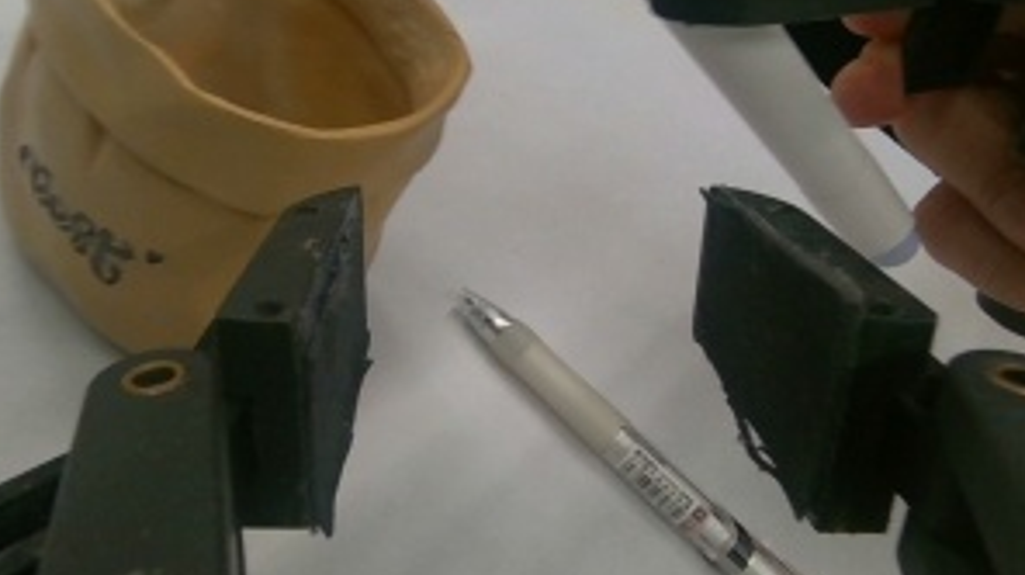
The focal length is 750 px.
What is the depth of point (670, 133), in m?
0.329
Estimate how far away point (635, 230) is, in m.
0.271
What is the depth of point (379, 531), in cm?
15.9
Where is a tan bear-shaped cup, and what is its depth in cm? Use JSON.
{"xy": [233, 81], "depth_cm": 18.2}
